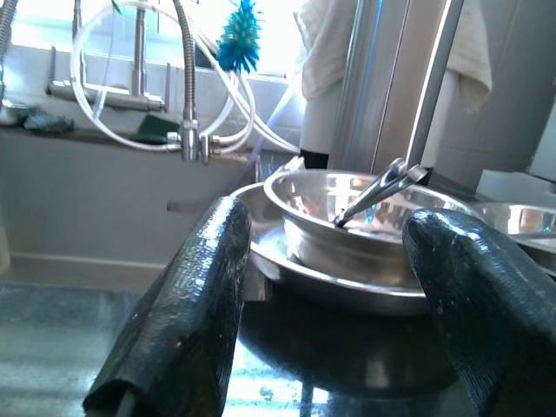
(1) What's the z-distance of the surface at (100, 392) from the camera?
Solution: 4.7 cm
(2) Is distance camera to the surface at (268, 143) smaller than 140 cm?
Solution: Yes
(3) Quick one: depth of the surface at (460, 252)?
Solution: 7.3 cm
(4) What's the distance from my viewpoint to the surface at (205, 268)?
Solution: 6.3 cm
(5) Work out how far the surface at (157, 47) is from the camera's viewpoint.
Solution: 55.6 cm
(6) distance camera the surface at (277, 273)
Solution: 19.8 cm
